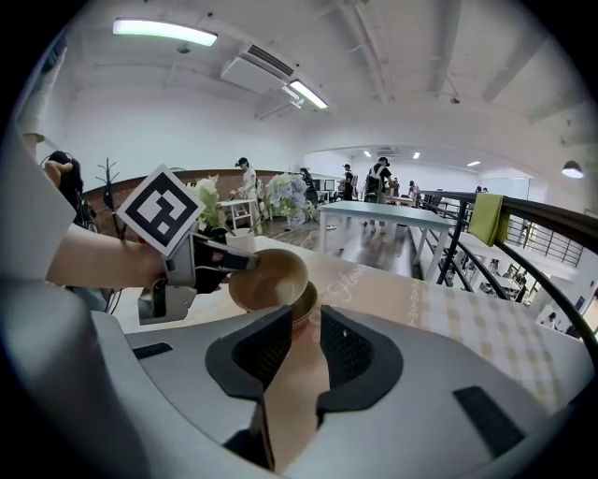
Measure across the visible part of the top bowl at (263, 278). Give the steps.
Actual span ~ 12.3 cm
Edge pixels: (228, 285), (308, 272)
Apparent span = sqrt((308 - 228)**2 + (285 - 272)**2) = 81 px
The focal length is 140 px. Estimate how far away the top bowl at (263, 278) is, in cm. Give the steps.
Depth = focal length * actual span / apparent span = 140 * 12.3 / 81 = 21.3 cm
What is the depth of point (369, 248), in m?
2.18
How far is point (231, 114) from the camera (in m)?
2.21
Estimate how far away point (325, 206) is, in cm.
141.7
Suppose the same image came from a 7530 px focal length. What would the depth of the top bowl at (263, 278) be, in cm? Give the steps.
Depth = focal length * actual span / apparent span = 7530 * 12.3 / 81 = 1143.4 cm
